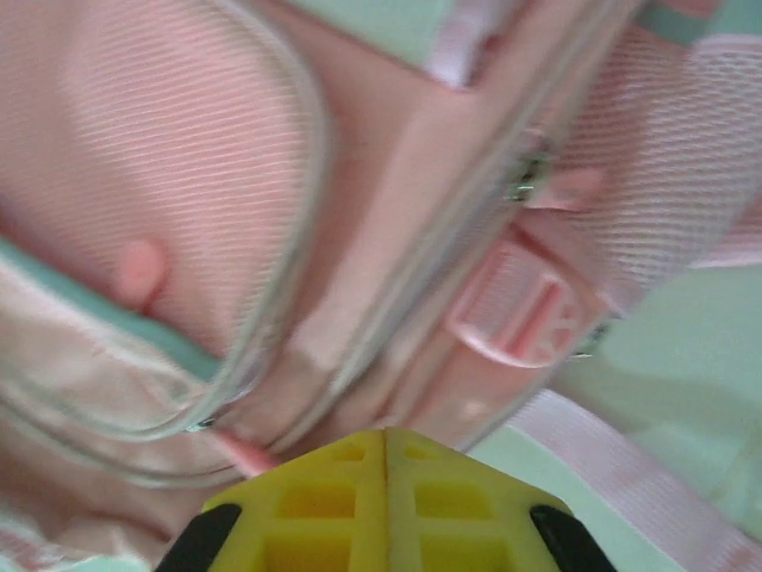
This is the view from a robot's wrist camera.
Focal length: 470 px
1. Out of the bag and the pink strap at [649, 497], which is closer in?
the bag
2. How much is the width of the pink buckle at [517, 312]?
0.034 m
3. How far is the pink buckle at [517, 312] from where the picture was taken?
0.133 m
